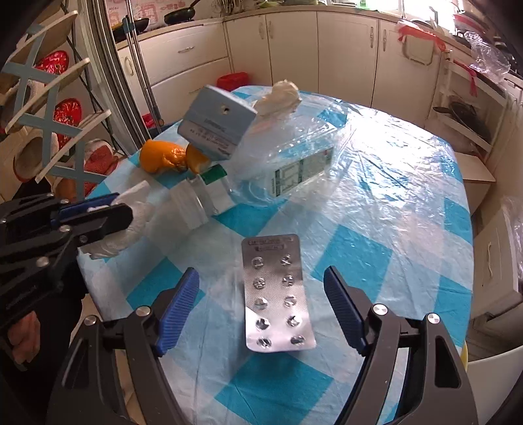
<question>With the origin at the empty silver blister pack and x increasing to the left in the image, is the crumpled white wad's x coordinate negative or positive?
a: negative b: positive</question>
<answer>b</answer>
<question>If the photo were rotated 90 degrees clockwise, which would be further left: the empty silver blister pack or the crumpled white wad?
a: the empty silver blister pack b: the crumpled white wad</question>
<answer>a</answer>
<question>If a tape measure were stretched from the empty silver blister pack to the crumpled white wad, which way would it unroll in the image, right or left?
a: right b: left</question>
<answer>b</answer>
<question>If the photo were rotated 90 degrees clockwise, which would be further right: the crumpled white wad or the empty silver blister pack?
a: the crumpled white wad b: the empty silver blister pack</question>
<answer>a</answer>
